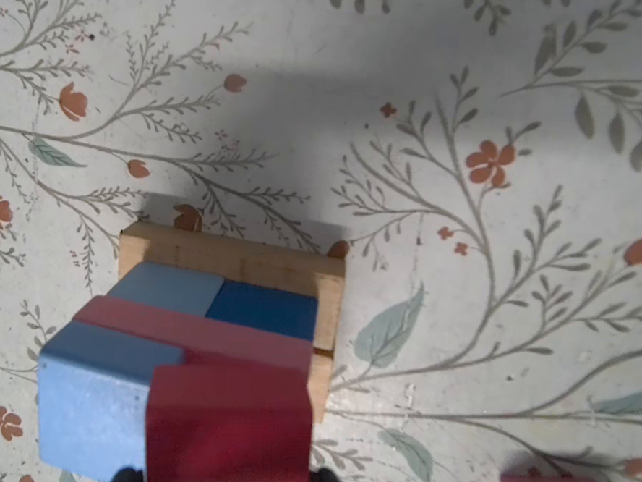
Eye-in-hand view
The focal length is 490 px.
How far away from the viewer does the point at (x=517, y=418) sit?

18.0 cm

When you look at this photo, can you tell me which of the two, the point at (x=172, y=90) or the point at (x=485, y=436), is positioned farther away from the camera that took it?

the point at (x=485, y=436)

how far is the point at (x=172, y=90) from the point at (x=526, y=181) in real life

11.2 cm

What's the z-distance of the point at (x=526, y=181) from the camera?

15.6 cm

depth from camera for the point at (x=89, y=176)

16.3 cm

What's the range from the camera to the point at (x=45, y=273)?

17.5 cm

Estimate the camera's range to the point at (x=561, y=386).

17.5 cm

